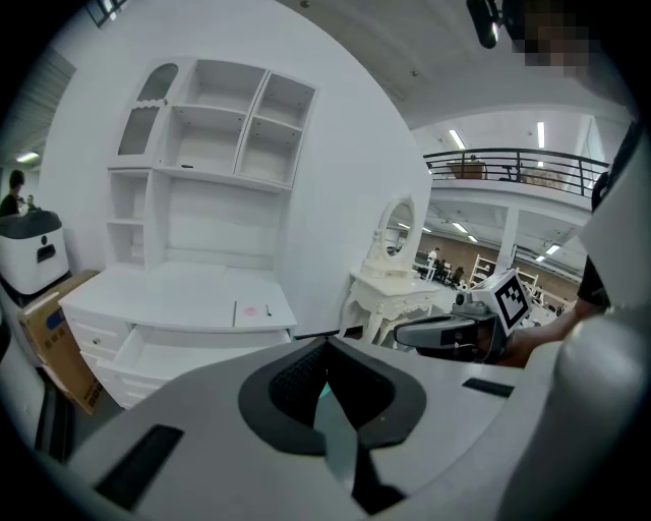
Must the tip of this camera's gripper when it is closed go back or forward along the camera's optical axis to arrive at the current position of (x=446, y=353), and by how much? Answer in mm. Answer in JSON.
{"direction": "forward", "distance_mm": 55}

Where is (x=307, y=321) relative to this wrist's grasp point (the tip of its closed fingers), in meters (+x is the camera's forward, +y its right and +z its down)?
(1.216, -0.156, 0.480)

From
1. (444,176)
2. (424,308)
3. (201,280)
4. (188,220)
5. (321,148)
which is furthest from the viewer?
(444,176)

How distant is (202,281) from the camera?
2.057 feet

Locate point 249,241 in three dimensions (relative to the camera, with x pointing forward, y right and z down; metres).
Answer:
(0.924, -0.475, -0.128)

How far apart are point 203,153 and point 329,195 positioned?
85.7cm

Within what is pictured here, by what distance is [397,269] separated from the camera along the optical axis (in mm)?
1512

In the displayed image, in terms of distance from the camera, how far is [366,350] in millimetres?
82

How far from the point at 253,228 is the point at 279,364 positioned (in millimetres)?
983

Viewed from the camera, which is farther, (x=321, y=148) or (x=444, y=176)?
(x=444, y=176)

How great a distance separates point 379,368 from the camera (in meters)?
0.059

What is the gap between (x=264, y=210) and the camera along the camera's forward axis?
2.988 ft

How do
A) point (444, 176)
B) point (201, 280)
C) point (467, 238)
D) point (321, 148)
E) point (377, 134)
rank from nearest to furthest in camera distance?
point (201, 280), point (321, 148), point (377, 134), point (444, 176), point (467, 238)

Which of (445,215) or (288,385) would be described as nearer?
(288,385)

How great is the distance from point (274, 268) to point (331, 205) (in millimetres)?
612

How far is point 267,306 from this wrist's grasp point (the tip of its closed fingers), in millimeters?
554

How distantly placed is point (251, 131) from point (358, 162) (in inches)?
31.95

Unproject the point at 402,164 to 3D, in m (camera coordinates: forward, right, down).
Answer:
(1.304, 0.787, -0.984)

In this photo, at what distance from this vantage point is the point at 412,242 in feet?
5.542

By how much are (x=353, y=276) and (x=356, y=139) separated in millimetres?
1149

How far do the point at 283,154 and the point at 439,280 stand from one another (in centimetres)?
612.2

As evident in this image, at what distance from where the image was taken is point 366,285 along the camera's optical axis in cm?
122.7

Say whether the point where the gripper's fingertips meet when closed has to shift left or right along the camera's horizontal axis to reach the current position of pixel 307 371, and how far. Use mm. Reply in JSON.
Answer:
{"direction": "left", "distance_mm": 17}

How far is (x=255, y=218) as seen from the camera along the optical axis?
901 mm

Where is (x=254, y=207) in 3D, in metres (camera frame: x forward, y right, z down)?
(0.879, -0.430, -0.339)

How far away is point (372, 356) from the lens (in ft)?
0.236

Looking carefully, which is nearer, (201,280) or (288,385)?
(288,385)
